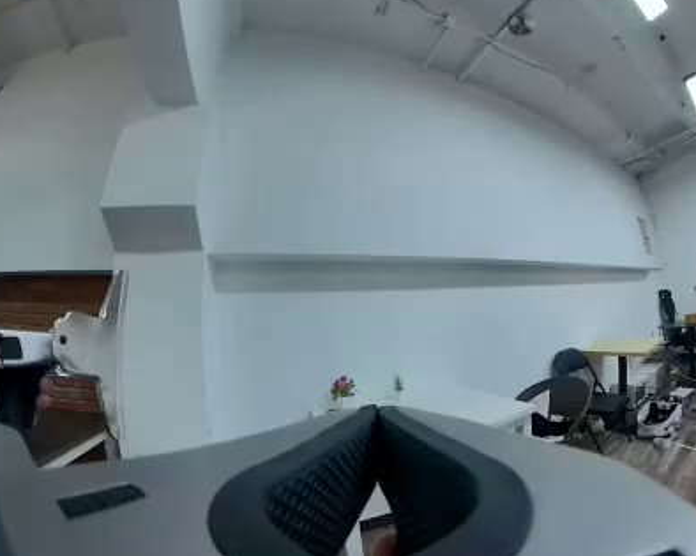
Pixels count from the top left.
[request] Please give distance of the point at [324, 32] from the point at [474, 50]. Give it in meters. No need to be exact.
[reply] about 1.2m
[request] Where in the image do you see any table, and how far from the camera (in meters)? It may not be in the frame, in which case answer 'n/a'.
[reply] [463, 401], 1.1m
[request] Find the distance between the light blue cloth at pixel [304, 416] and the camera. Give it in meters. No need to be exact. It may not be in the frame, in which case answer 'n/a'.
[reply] n/a
